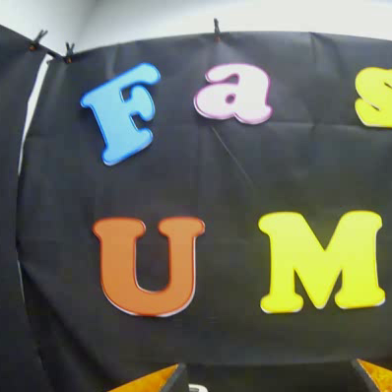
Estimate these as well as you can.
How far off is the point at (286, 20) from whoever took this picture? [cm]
About 96.2 cm

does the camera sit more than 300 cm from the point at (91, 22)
No

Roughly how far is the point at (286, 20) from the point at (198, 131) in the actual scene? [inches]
About 24.2 in

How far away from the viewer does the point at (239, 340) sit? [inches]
About 27.7 in

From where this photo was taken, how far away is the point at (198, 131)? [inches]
About 33.5 in

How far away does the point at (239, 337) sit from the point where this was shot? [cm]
About 70.4 cm

